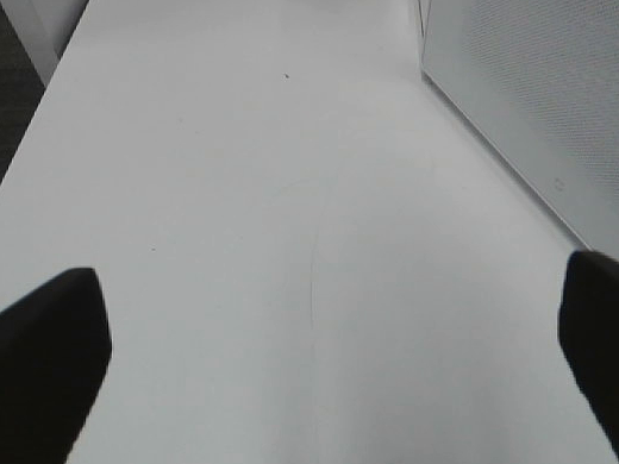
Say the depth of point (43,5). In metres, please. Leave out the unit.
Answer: 0.551
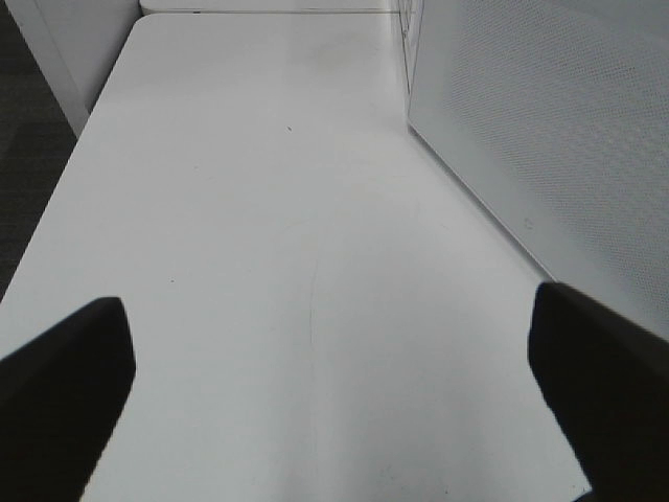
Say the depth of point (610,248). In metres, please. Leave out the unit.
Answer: 0.342
